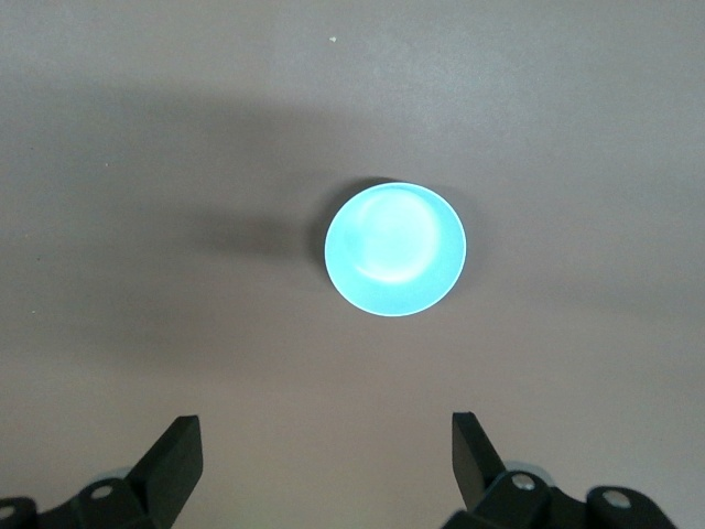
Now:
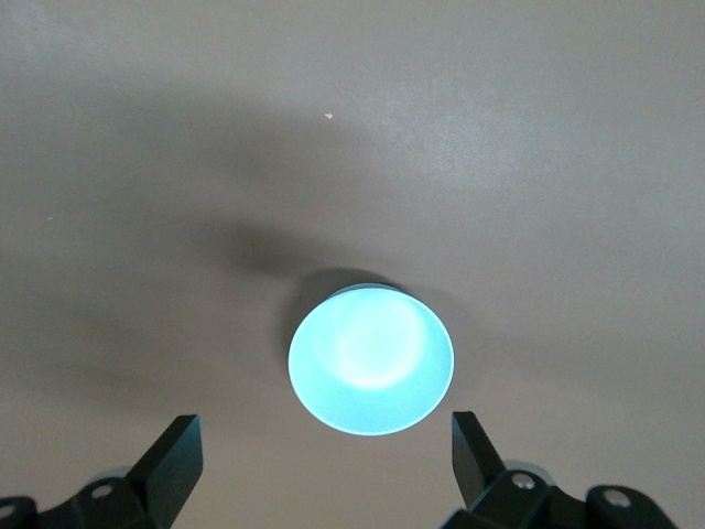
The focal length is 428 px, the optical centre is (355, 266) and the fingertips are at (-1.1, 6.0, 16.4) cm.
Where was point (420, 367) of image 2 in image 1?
[437, 258]
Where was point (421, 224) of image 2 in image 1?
[425, 127]
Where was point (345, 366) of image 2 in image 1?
[372, 265]
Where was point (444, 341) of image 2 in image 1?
[456, 228]
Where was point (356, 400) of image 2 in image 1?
[384, 291]
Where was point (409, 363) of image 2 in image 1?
[427, 255]
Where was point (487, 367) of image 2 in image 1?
[496, 254]
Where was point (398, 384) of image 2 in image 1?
[418, 276]
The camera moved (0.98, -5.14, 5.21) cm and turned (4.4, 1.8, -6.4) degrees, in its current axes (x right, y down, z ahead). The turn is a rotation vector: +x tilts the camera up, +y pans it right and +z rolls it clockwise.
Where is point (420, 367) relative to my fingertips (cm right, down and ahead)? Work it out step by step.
Same point in image 1: (437, 258)
Lens distortion: small
With the camera's turn undone = (437, 258) rotated by (-4.4, -1.8, 6.4) degrees = (422, 299)
Parallax in y = 299 − 367 = -68 px
Pixels from centre = 299 − 266 = 33 px
Depth = (focal length × move down − pixels from centre × move ahead) ÷ parallax = (428 × (-5.14) − 33 × 5.21) ÷ (-68) = (-2199.92 − 171.93) ÷ (-68) = -2371.85 ÷ (-68) = 34.9 cm
Right of the camera = (x − centre x) × depth ÷ focal length = (420 − 355) × 34.9 ÷ 428 = 5.3 cm
Down from the camera = (y − centre y) × depth ÷ focal length = (367 − 266) × 34.9 ÷ 428 = 8.2 cm
From the fingertips = (right, down, depth) − fingertips = (5.3, 8.2, 34.9) − (-1.1, 6.0, 16.4) = (6.4, 2.2, 18.5) cm
Would closing now pinch that exact spot? no
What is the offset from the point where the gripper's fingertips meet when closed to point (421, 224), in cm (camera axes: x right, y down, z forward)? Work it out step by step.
Same point in image 1: (425, 127)
Lens distortion: small
With the camera's turn undone = (425, 127) rotated by (-4.4, -1.8, 6.4) degrees = (423, 171)
Parallax in y = 171 − 224 = -53 px
Pixels from centre = 171 − 266 = -95 px
Depth = (focal length × move down − pixels from centre × move ahead) ÷ parallax = (428 × (-5.14) − (-95) × 5.21) ÷ (-53) = (-2199.92 − (-494.95)) ÷ (-53) = -1704.97 ÷ (-53) = 32.2 cm
Right of the camera = (x − centre x) × depth ÷ focal length = (421 − 355) × 32.2 ÷ 428 = 5.0 cm
Down from the camera = (y − centre y) × depth ÷ focal length = (224 − 266) × 32.2 ÷ 428 = -3.2 cm
From the fingertips = (right, down, depth) − fingertips = (5.0, -3.2, 32.2) − (-1.1, 6.0, 16.4) = (6.1, -9.2, 15.8) cm
Would closing now pinch that exact spot? no
